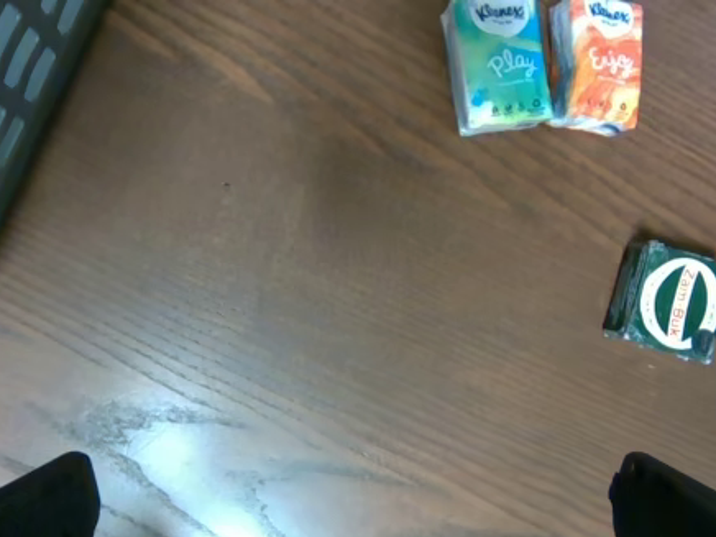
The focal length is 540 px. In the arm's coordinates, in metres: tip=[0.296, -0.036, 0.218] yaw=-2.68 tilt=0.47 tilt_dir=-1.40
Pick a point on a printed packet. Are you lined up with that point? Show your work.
Printed packet: at (596, 25)
Spot straight below the gripper: (293, 348)
Error right in the image ≈ 0.168 m
Error up in the image ≈ 0.189 m
Image right, in the arm's axes = (cos(yaw), sin(yaw)) = (cos(-2.68), sin(-2.68)) = (-0.895, -0.445)
Image up, in the arm's axes = (-sin(yaw), cos(yaw)) = (0.445, -0.895)
Move = error right × image right + error up × image up = 0.168 × (-0.895, -0.445) + 0.189 × (0.445, -0.895) = (-0.066, -0.244) m
Target = tip + move = (0.296, -0.036) + (-0.066, -0.244) = (0.230, -0.280) m
Length of the move = √((-0.066)² + (-0.244)²) = 0.253 m
Lined up (within 0.02 m)? 0.253 ≥ 0.02, so no
